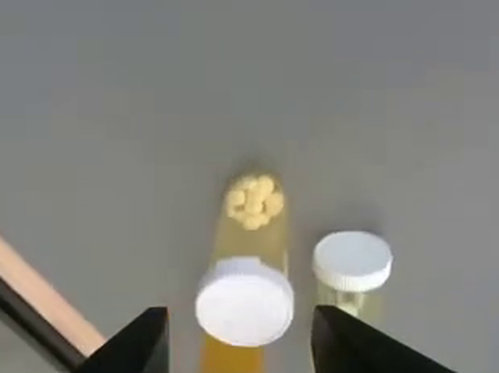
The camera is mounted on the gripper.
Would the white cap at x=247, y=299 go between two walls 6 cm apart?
yes
